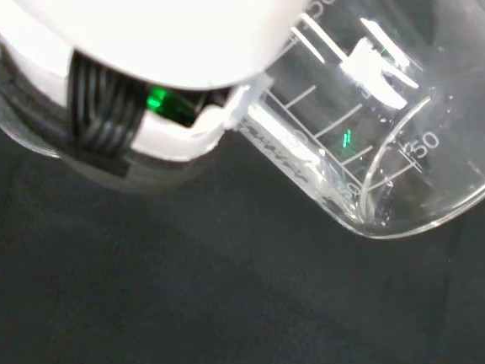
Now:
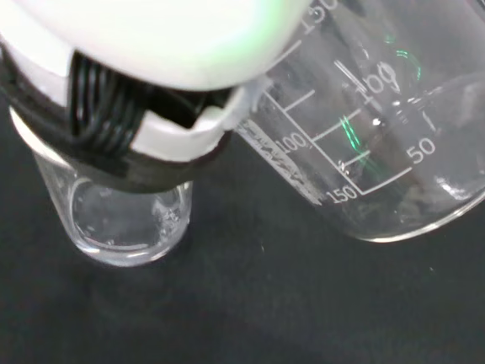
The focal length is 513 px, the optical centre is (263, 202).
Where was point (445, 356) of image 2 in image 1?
[372, 292]
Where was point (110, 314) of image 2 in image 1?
[41, 216]
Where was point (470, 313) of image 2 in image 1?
[399, 254]
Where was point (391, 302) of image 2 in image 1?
[333, 236]
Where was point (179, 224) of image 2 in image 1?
hidden
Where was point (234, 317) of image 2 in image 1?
[180, 235]
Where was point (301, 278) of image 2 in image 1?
[252, 202]
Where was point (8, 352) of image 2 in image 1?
out of view
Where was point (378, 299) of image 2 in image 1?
[322, 232]
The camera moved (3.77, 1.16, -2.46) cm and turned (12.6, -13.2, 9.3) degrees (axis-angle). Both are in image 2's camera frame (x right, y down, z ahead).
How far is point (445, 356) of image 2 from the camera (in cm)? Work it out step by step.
Same point in image 1: (372, 292)
Lens distortion: small
Corrected for the turn = (372, 292) rotated by (-12.6, 13.2, -9.3) degrees = (542, 396)
Parallax in x = 542 - 445 = 97 px
Pixels from centre = 542 - 263 = 279 px
Depth = (focal length · move right - pixels from centre · move ahead) / parallax = (513 · 3.77 - 279 · (-2.46)) / 97 = (1934.01 - (-686.34)) / 97 = 2620.35 / 97 = 27.0 cm
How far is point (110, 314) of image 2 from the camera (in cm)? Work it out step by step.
Same point in image 1: (41, 216)
Lens distortion: small
Corrected for the turn = (41, 216) rotated by (-12.6, 13.2, -9.3) degrees = (179, 352)
Parallax in x = 179 - 110 = 69 px
Pixels from centre = 179 - 263 = -84 px
Depth = (focal length · move right - pixels from centre · move ahead) / parallax = (513 · 3.77 - (-84) · (-2.46)) / 69 = (1934.01 - 206.64) / 69 = 1727.37 / 69 = 25.0 cm
